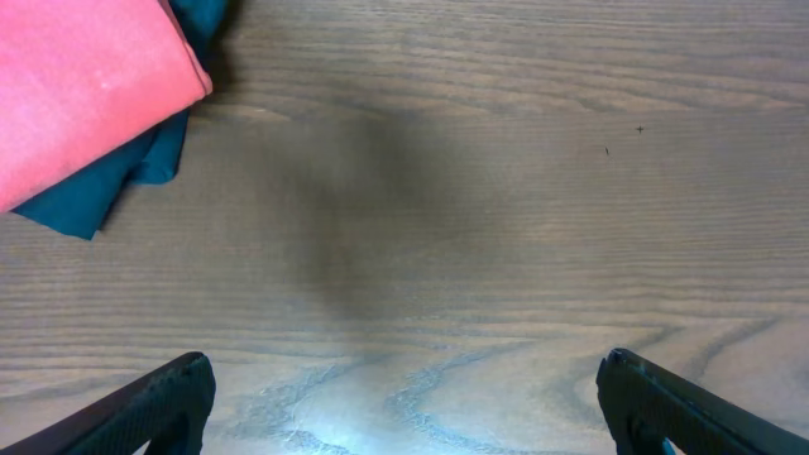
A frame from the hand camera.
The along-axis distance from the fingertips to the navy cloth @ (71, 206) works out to one hundred sixty millimetres.
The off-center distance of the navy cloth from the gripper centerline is two hundred seven millimetres to the left.
